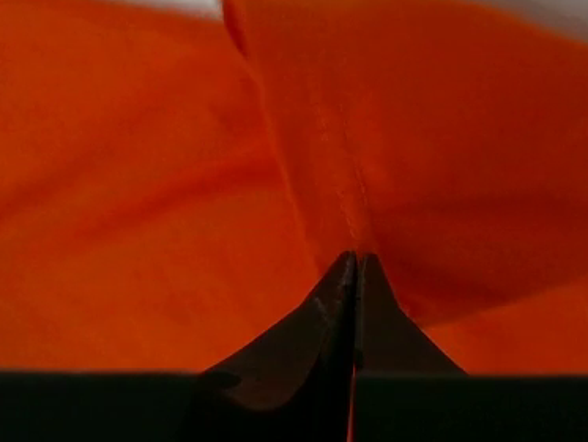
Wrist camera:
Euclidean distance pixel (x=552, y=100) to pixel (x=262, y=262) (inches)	5.0
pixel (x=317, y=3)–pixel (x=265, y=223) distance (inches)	3.5
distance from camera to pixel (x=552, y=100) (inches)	7.2
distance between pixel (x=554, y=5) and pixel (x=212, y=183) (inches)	5.3
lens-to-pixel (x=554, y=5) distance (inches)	6.5
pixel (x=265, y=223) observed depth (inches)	9.5
